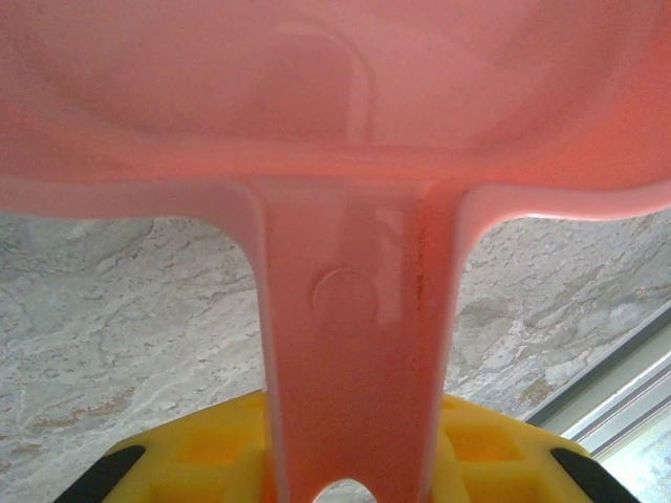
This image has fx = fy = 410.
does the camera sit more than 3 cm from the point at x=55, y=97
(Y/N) Y
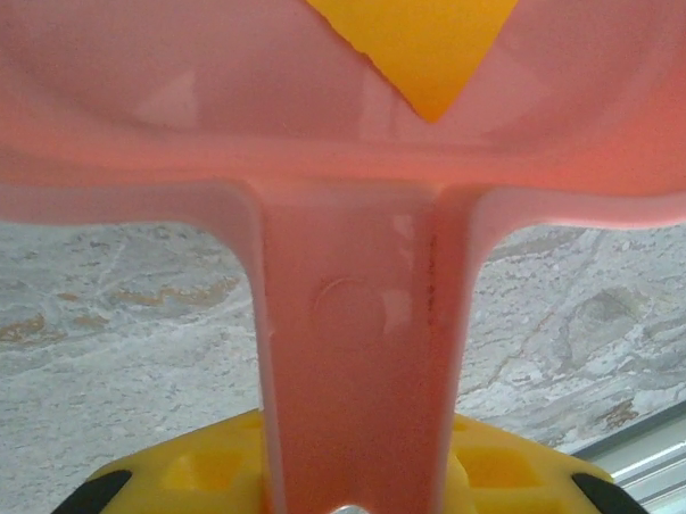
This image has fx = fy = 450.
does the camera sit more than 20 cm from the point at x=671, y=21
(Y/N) N
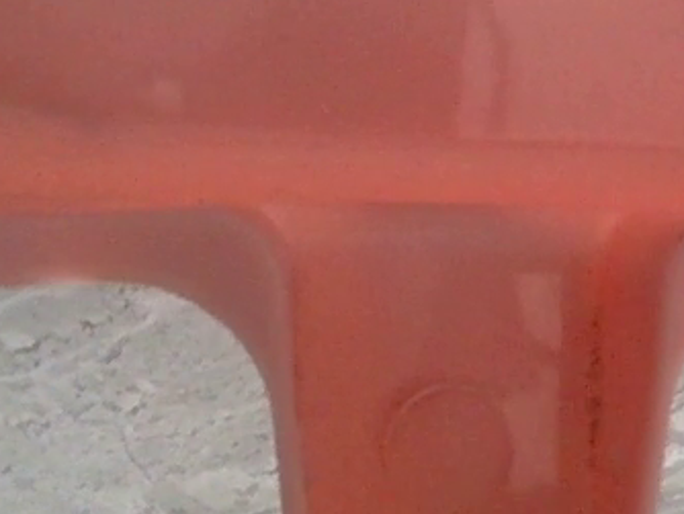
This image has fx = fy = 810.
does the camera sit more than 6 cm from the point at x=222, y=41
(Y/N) Y
